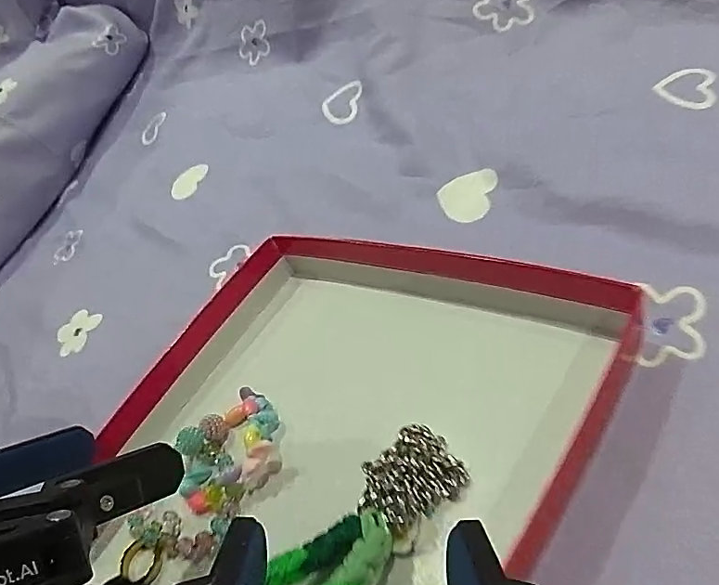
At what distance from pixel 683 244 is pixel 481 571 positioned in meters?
0.192

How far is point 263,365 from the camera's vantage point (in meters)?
0.289

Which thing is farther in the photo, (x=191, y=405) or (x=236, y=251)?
(x=236, y=251)

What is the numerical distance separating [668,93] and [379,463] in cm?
24.9

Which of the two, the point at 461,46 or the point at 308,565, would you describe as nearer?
the point at 308,565

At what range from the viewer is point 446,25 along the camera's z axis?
0.373m

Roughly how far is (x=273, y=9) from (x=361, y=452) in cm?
40.1

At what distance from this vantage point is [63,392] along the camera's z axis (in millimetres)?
346

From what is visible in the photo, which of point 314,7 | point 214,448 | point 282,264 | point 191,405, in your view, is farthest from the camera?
point 314,7

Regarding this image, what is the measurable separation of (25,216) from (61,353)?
0.880 ft

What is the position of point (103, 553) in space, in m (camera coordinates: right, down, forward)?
(-0.126, 0.123, 0.238)

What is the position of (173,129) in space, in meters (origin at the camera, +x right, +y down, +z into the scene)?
(-0.178, -0.163, 0.524)

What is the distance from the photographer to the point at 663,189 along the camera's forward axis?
9.64 inches

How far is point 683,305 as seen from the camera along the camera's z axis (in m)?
0.209

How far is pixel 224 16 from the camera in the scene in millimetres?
508

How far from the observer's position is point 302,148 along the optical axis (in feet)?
1.342

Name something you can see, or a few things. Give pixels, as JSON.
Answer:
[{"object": "chain", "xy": [417, 483]}]

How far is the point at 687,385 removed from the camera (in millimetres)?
184
